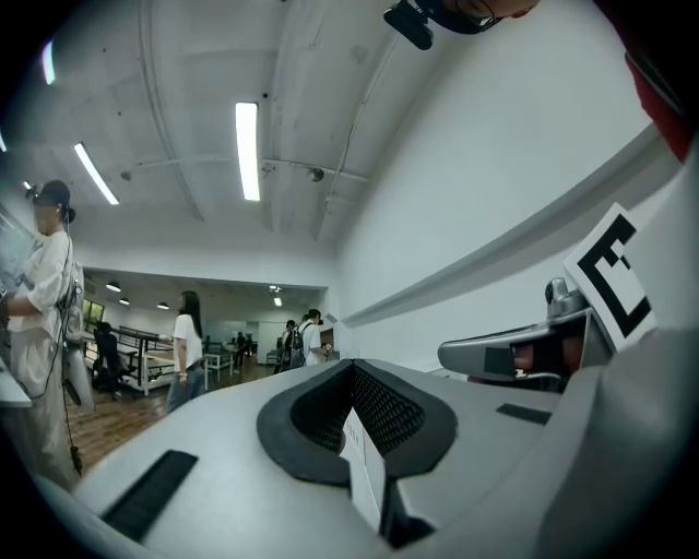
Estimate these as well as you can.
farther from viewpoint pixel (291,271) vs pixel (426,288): pixel (291,271)
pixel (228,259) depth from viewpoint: 2.53 metres
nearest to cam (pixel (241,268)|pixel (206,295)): pixel (241,268)
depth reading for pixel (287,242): 3.03 metres
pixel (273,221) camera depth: 2.71 metres
